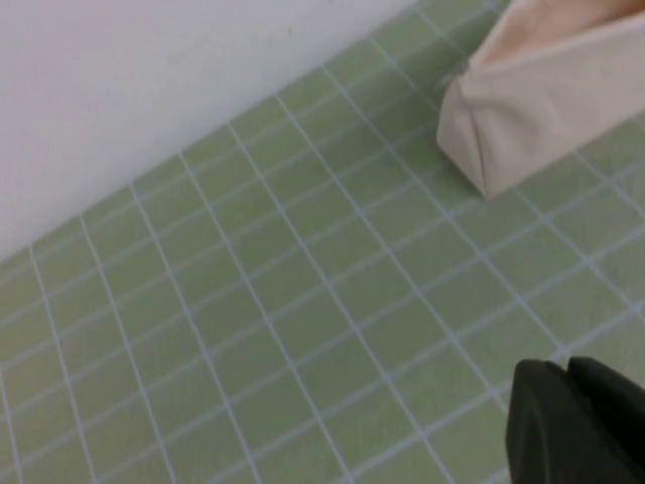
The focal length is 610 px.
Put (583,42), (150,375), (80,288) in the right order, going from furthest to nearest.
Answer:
(80,288) → (150,375) → (583,42)

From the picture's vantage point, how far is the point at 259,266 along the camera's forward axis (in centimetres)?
44.9

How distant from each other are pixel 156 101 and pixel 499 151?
280 mm

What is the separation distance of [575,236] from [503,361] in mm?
98

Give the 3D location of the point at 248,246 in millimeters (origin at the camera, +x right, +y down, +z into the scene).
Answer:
(-53, -3, 462)

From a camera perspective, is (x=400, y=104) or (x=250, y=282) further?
(x=400, y=104)

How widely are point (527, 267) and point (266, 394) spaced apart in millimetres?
187

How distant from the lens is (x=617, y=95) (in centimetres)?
38.1

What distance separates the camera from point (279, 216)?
0.47 metres

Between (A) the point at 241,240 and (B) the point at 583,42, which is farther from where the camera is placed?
(A) the point at 241,240

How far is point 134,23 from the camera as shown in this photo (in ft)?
1.47

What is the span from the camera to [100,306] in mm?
468

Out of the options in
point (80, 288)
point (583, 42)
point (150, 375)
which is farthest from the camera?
point (80, 288)

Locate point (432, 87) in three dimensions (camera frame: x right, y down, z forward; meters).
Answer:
(0.093, -0.133, 0.498)

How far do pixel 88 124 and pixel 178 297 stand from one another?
160 mm

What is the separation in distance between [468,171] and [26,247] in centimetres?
36.8

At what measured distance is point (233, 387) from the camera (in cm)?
40.4

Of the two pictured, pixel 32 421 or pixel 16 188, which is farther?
pixel 16 188

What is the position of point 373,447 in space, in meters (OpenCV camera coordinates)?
(0.032, 0.116, 0.360)

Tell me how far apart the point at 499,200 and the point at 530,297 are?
78mm

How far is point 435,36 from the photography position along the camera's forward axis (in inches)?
20.78

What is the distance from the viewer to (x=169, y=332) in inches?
17.33

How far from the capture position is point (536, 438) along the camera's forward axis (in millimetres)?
93
